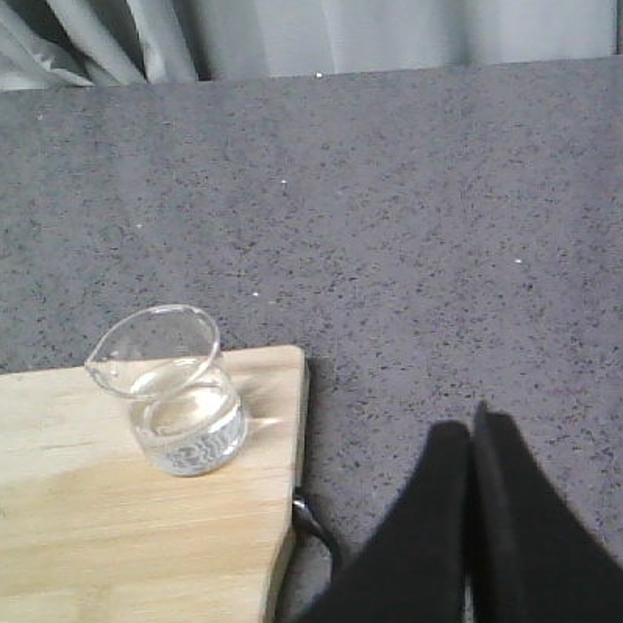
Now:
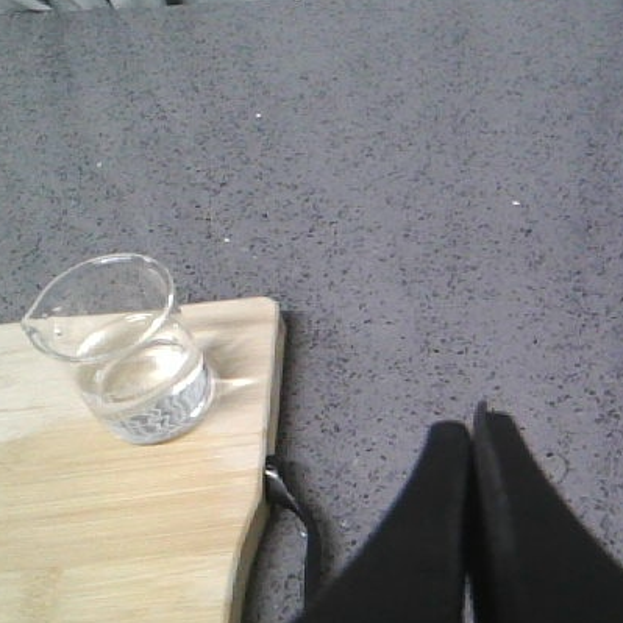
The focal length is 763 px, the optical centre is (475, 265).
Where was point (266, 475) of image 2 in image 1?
[294, 504]
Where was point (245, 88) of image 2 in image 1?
[272, 156]
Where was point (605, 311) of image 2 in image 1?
[599, 359]
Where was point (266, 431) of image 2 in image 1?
[294, 465]
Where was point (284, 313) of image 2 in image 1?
[309, 360]
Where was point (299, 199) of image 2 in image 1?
[321, 257]
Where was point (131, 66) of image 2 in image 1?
[167, 136]
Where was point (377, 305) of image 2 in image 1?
[392, 353]
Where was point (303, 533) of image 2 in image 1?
[327, 557]
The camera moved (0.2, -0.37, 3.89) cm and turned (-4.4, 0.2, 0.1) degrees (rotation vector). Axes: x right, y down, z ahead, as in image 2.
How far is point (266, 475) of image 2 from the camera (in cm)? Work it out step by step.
Match in image 1: (294, 504)
Lens distortion: small
Corrected for the turn = (294, 504) rotated by (4.4, -0.2, -0.1) degrees = (295, 442)
Disparity in y = 442 - 475 = -33 px
Pixels from centre = 442 - 265 = 177 px
Depth = (focal length · move down - pixels from centre · move ahead) / disparity = (763 · (-0.37) - 177 · 3.89) / (-33) = (-282.31 - 688.53) / (-33) = -970.84 / (-33) = 29.4 cm
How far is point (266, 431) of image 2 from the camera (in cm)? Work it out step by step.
Match in image 1: (294, 465)
Lens distortion: small
Corrected for the turn = (294, 465) rotated by (4.4, -0.2, -0.1) degrees = (295, 404)
Disparity in x = 295 - 266 = 29 px
Pixels from centre = 295 - 475 = -180 px
Depth = (focal length · move right - pixels from centre · move ahead) / disparity = (763 · 0.2 - (-180) · 3.89) / 29 = (152.6 - (-700.2)) / 29 = 852.8 / 29 = 29.4 cm
